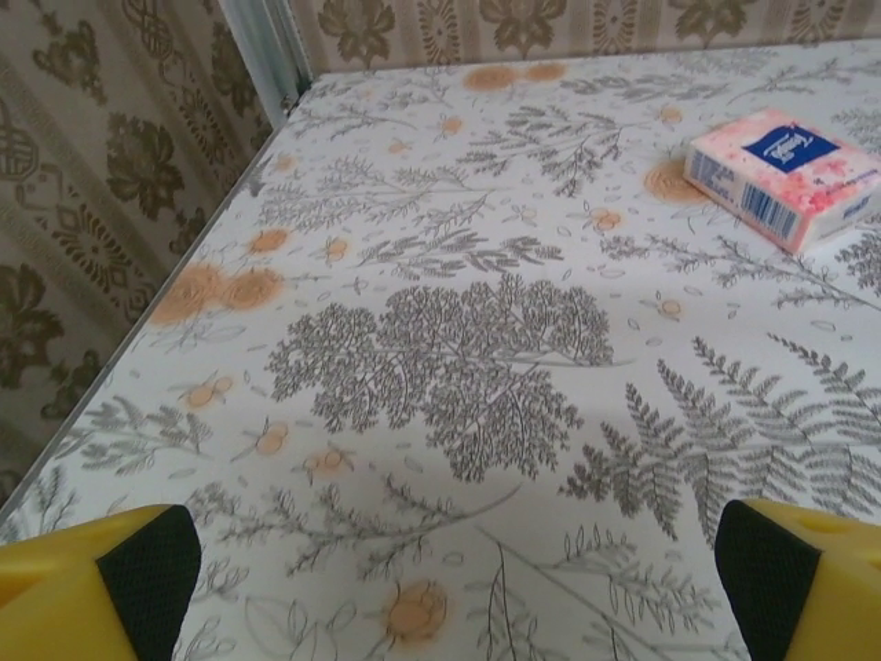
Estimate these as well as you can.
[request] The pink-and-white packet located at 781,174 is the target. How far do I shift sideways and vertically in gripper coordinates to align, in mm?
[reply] 150 mm right, 31 mm up
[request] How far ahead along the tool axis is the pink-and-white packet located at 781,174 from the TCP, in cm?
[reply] 17.9 cm
